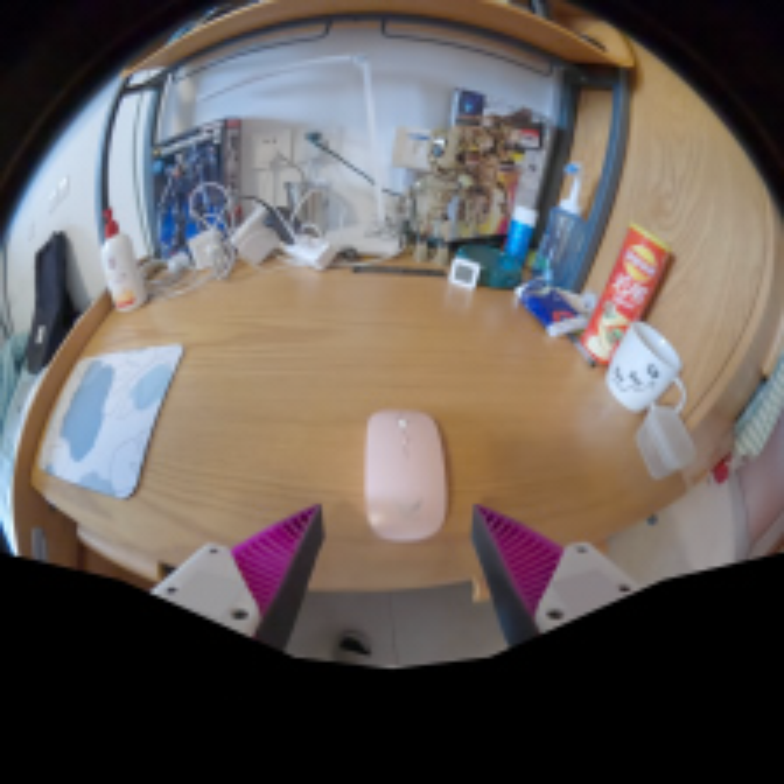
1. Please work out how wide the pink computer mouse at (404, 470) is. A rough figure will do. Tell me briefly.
Looks like 6 cm.
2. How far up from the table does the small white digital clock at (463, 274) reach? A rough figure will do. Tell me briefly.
It's 4 cm tall.
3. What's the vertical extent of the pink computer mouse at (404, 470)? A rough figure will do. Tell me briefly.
I'd say 2 cm.
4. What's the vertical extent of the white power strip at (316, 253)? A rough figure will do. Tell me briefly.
Its top is 4 cm up.
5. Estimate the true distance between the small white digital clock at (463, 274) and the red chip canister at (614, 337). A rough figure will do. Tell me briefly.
Around 26 cm.
